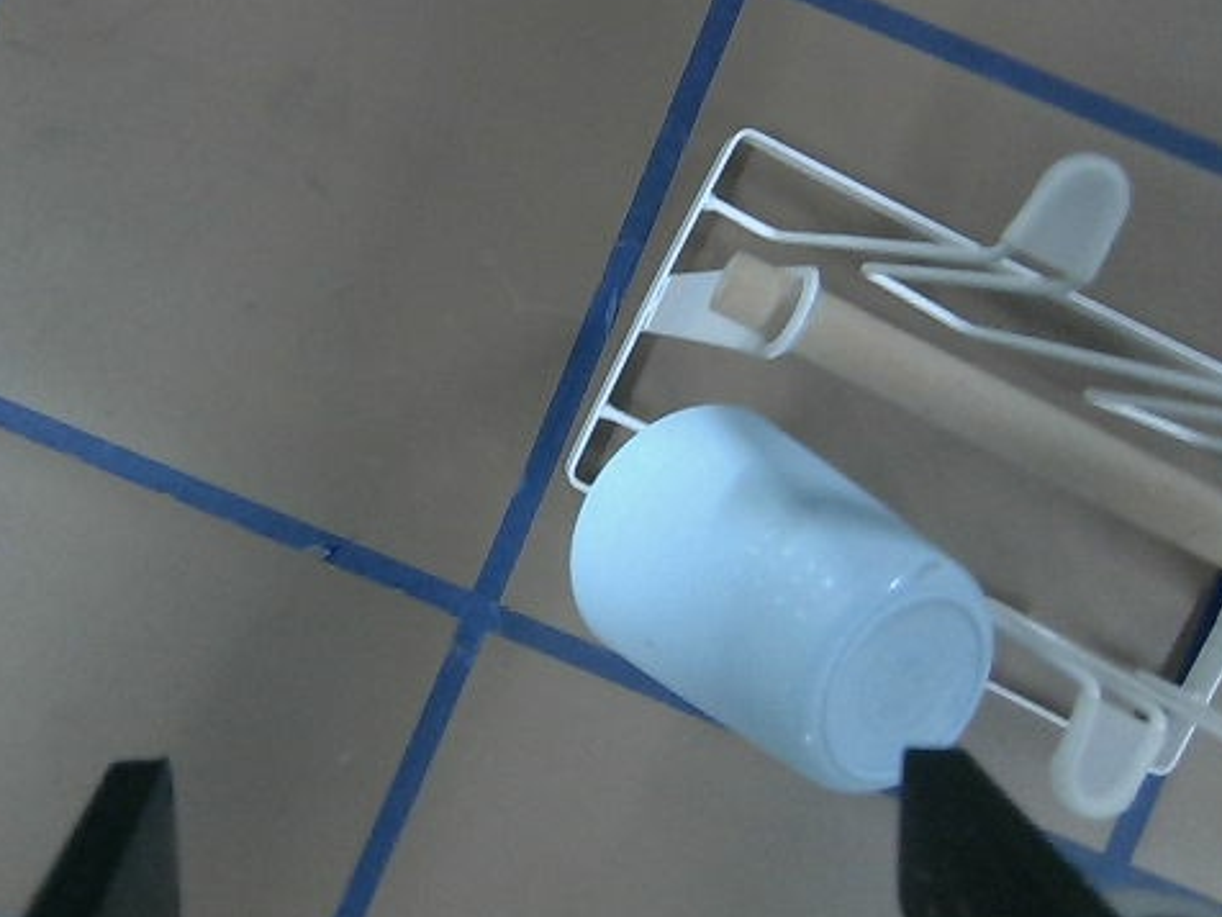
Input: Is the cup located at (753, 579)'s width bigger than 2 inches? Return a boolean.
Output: true
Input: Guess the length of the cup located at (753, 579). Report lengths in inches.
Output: Around 4 inches long.
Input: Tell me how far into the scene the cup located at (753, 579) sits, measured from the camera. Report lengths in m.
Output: Estimated at 0.27 meters.
